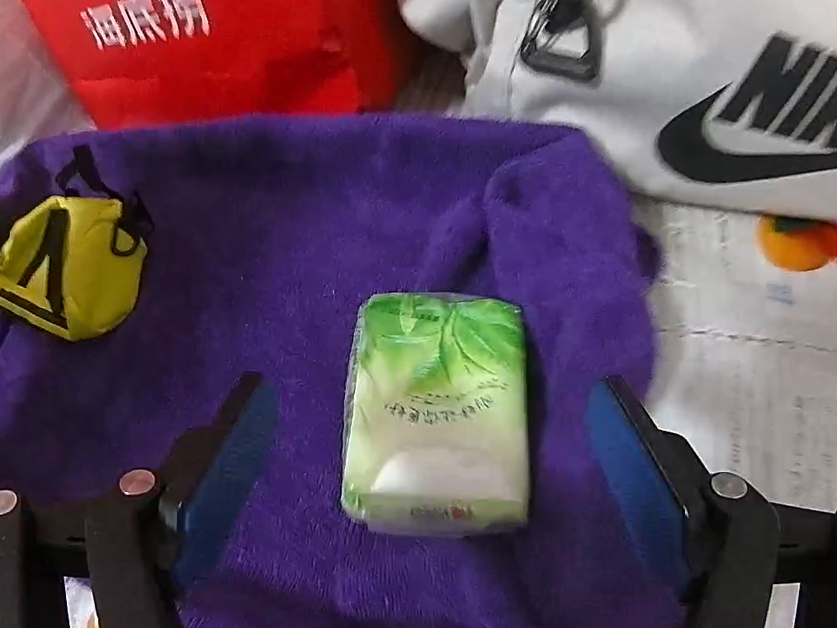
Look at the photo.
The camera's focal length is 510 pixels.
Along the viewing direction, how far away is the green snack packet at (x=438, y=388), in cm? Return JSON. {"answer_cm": 15.3}
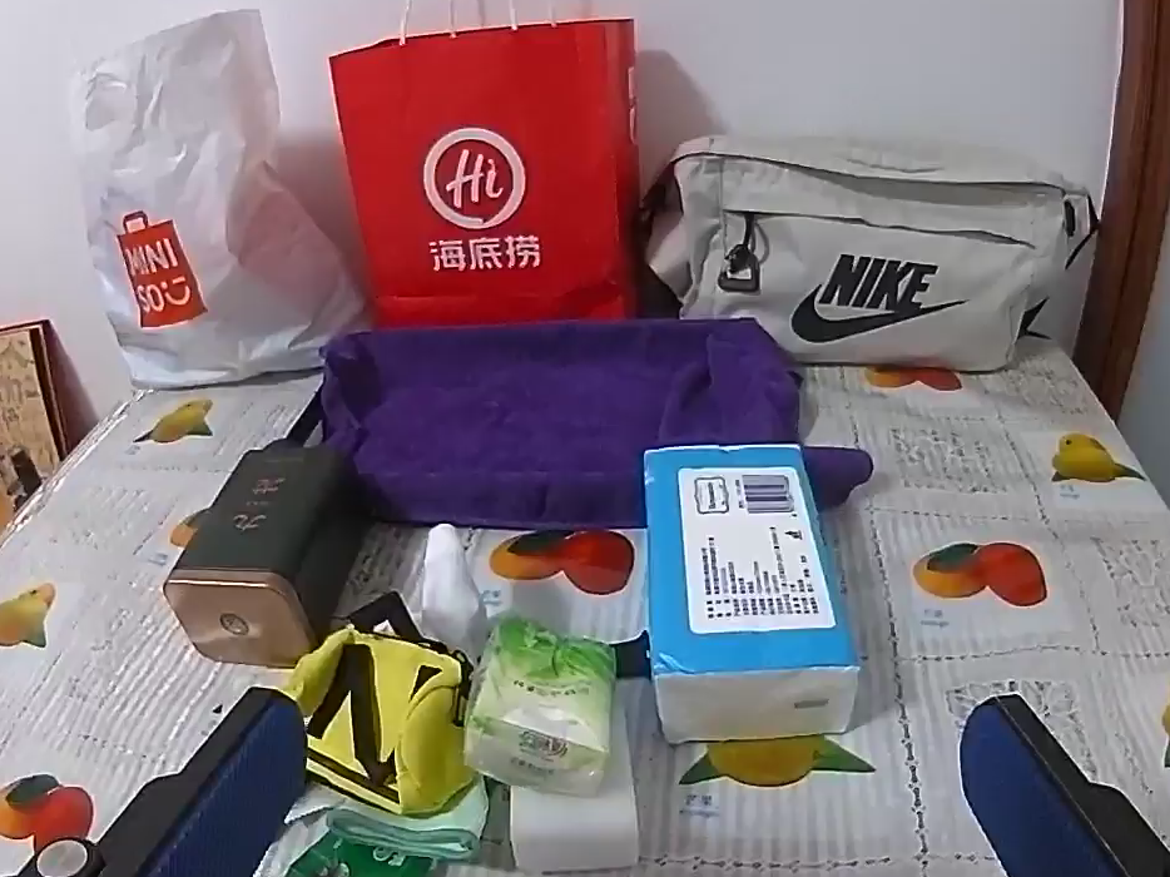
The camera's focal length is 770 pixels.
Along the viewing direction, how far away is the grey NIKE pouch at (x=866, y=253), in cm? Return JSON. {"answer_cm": 56.8}
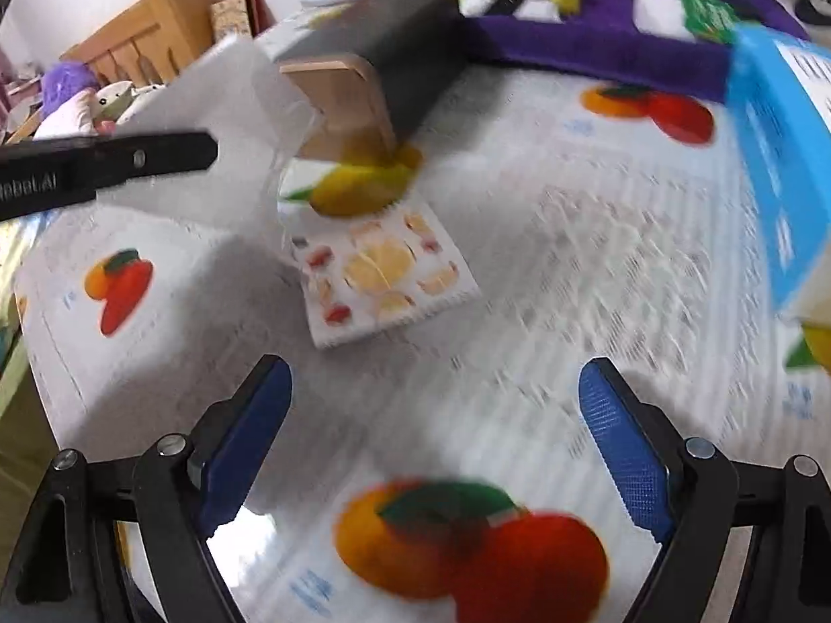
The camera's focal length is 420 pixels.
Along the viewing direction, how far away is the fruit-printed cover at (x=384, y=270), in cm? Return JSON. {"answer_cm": 17.0}
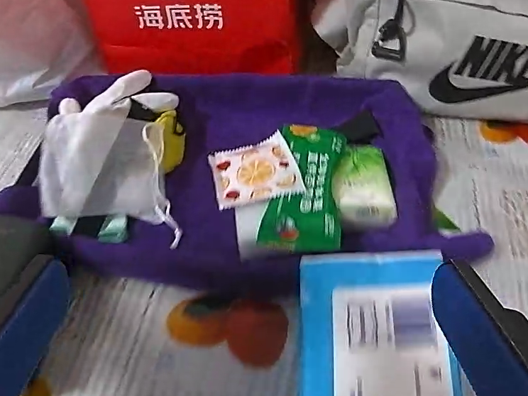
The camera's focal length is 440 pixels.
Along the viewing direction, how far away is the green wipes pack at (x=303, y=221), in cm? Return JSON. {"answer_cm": 29.8}
